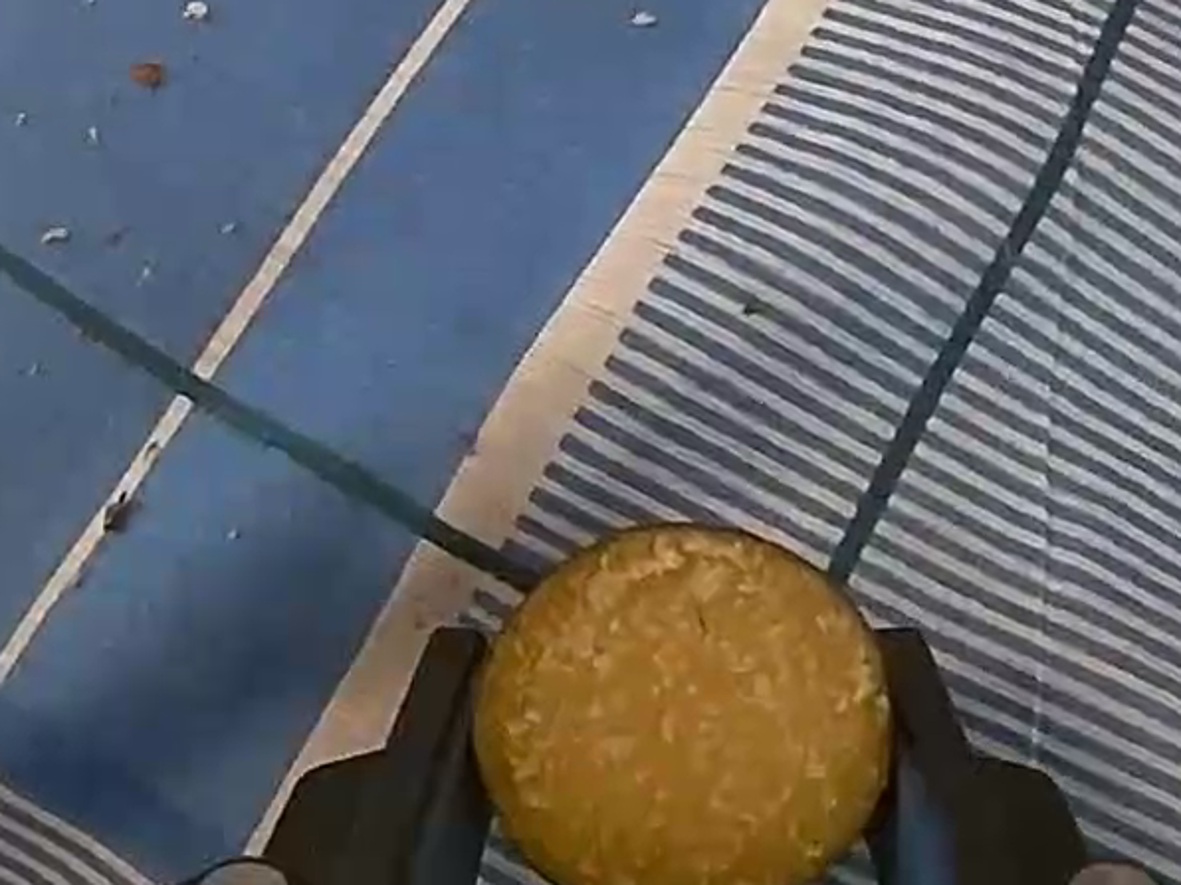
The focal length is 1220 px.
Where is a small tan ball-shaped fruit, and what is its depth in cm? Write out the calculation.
Pixel: (682, 701)
Edge pixels: (474, 723), (890, 723)
Size in the image = 890 - 474 = 416 px
True size ≈ 3.6 cm
Distance from the camera = focal length × true size / size in the image = 1220 × 3.6 / 416 = 10.6 cm
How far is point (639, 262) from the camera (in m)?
0.137
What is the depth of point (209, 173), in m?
0.143
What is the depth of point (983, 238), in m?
0.137
